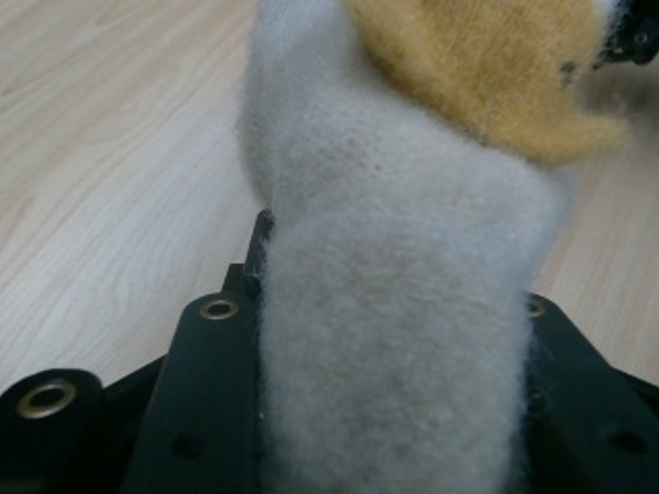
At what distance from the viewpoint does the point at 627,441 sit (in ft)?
0.185

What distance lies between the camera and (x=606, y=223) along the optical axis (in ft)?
0.974

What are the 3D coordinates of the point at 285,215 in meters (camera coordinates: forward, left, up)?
(0.075, 0.008, 0.005)

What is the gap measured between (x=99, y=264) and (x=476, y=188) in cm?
21.4

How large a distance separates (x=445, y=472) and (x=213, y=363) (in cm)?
3.6

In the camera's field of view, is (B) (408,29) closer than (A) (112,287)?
Yes

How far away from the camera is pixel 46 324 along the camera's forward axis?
213mm

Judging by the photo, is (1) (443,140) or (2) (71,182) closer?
(1) (443,140)

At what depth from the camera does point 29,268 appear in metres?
0.221

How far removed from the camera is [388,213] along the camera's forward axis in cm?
6.7

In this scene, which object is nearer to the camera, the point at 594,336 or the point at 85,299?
the point at 85,299

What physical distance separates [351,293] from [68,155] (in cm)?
24.7

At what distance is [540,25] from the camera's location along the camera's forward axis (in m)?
0.070

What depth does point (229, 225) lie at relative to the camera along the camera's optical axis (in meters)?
0.250

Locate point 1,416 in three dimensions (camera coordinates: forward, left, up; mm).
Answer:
(58, 44, -23)

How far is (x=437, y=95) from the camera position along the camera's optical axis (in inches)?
2.84

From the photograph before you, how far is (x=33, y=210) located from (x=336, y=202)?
0.229 m

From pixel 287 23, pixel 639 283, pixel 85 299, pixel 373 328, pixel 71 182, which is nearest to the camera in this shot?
pixel 373 328

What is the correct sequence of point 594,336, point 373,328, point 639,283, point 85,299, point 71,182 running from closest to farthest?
1. point 373,328
2. point 85,299
3. point 71,182
4. point 594,336
5. point 639,283

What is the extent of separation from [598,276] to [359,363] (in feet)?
0.890

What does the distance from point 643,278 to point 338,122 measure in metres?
0.292

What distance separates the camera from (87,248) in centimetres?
23.0

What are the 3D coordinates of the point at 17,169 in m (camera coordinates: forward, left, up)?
(0.239, 0.173, 0.043)
